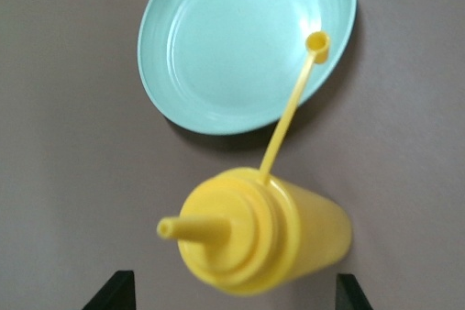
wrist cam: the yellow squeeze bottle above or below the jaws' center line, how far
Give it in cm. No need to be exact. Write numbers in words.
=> Up: four centimetres
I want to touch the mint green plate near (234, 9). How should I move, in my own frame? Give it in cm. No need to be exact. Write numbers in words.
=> Left: one centimetre, then up: seventeen centimetres, then forward: eighteen centimetres
